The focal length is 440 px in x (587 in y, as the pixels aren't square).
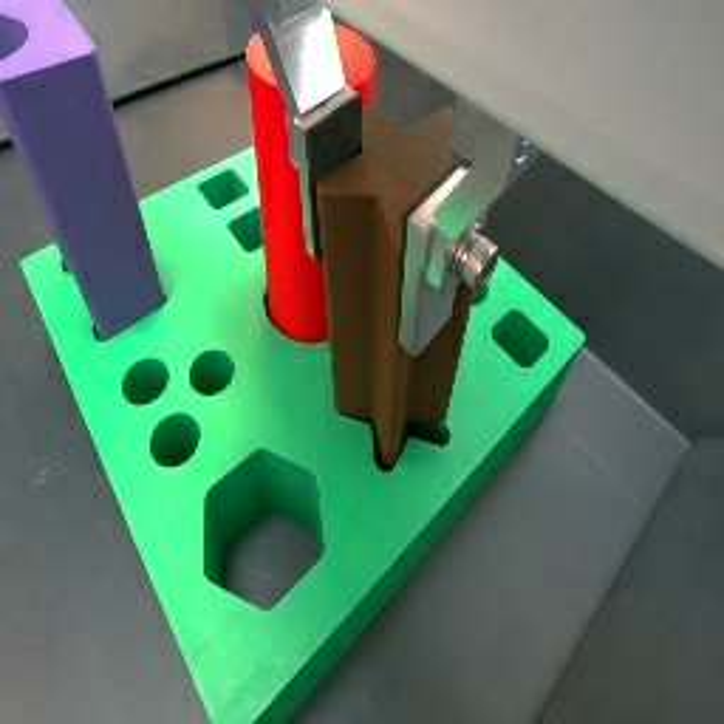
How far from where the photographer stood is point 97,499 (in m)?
0.236

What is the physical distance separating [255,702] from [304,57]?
157 millimetres

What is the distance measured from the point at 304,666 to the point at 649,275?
255mm

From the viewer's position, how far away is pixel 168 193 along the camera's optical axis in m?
0.285

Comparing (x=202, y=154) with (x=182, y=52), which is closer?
(x=202, y=154)

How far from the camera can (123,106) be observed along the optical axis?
1.395ft

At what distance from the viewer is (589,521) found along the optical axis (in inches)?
9.61

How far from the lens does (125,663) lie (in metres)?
0.199

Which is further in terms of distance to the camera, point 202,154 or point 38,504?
point 202,154

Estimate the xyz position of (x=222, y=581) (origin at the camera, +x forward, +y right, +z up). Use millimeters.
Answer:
(209, -63, -79)

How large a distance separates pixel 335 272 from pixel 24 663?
0.194 m

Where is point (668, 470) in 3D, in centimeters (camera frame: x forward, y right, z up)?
(26.2, 18.9, -4.9)

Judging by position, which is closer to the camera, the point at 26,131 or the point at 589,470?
the point at 26,131

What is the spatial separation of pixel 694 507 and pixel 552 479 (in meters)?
0.069

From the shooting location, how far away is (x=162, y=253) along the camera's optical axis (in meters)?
0.257

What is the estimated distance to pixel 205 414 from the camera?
206 millimetres

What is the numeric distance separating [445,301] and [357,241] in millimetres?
34

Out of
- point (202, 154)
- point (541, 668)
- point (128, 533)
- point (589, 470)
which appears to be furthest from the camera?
point (202, 154)

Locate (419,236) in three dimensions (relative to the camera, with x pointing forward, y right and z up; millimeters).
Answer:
(112, 17, 24)

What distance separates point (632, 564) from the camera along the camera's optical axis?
225mm

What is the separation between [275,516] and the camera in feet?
0.772

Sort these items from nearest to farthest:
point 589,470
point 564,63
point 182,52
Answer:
point 564,63, point 589,470, point 182,52

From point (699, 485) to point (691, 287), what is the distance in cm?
8.4
